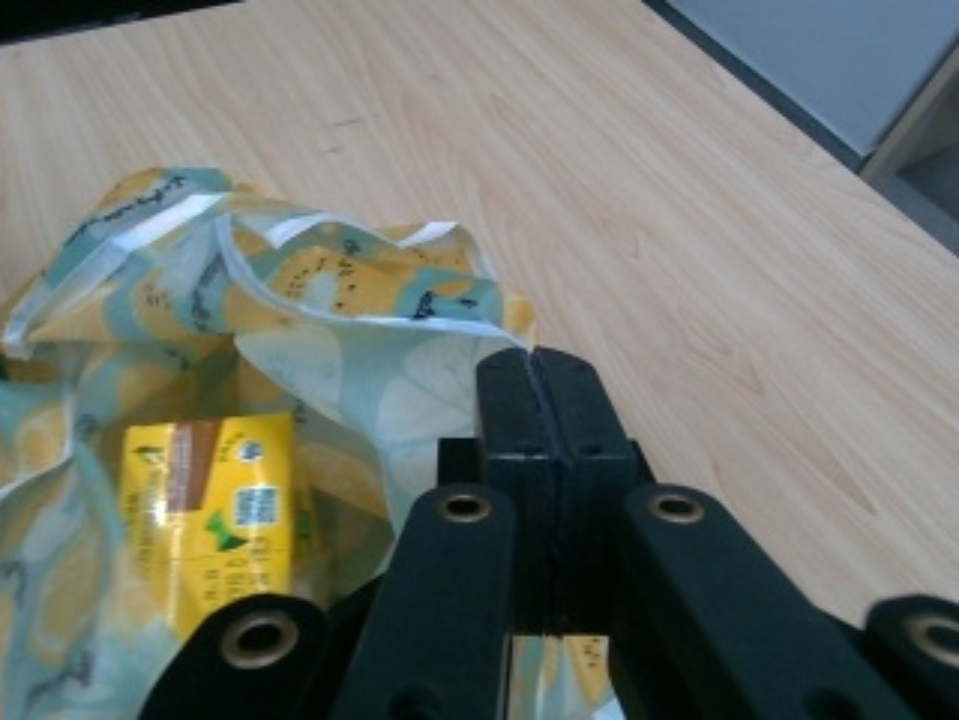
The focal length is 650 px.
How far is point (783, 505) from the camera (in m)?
0.290
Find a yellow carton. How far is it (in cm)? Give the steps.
Position in the image: (205, 469)
Endpoints: (128, 531), (296, 524)
Size in pixels = sqrt((296 - 128)^2 + (531 - 524)^2) = 168 px
Real size ≈ 3.8 cm
Depth = focal length * real size / size in pixels = 650 * 3.8 / 168 = 14.7 cm
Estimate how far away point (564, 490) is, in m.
0.079
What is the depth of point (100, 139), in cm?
36.3
